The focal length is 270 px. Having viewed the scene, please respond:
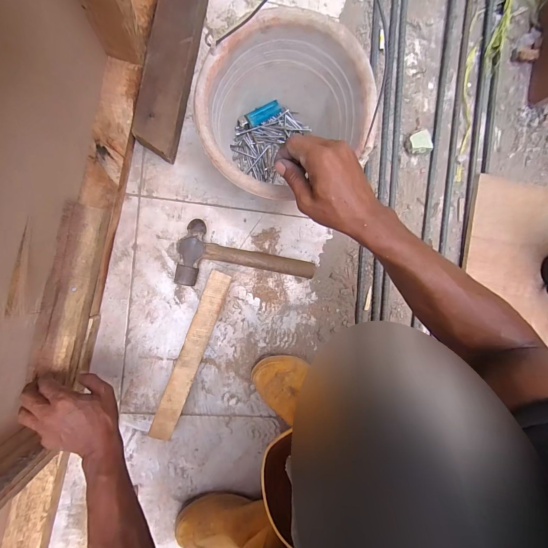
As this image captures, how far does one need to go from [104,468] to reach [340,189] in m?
0.431

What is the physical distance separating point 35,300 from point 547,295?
95.2 centimetres

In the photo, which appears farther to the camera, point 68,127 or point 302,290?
point 302,290

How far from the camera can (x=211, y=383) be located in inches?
20.26

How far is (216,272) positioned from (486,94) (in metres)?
0.691

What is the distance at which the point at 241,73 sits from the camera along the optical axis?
41.1 centimetres

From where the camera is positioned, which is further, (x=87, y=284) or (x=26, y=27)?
(x=87, y=284)

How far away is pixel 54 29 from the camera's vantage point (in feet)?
1.074

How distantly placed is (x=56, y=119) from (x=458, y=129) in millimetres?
735

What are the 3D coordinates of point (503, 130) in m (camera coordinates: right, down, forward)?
(0.498, -0.313, 0.629)

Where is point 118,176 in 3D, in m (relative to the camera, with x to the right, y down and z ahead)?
(-0.263, -0.163, 0.449)

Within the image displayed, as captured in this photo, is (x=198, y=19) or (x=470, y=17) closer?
(x=198, y=19)

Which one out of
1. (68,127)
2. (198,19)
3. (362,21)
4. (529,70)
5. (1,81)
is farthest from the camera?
(529,70)

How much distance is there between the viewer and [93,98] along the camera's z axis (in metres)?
0.429

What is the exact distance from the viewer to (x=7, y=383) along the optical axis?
362mm

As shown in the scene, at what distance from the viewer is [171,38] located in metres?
0.449

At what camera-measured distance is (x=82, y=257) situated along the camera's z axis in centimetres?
40.5

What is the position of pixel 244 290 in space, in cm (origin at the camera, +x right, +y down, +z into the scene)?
(-5.9, 3.4, 52.4)

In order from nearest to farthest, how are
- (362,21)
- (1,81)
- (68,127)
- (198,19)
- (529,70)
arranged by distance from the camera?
1. (1,81)
2. (68,127)
3. (198,19)
4. (362,21)
5. (529,70)

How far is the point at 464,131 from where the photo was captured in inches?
24.00

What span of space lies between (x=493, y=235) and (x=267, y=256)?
0.478 m

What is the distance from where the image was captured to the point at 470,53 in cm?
61.1

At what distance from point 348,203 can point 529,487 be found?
0.778 ft
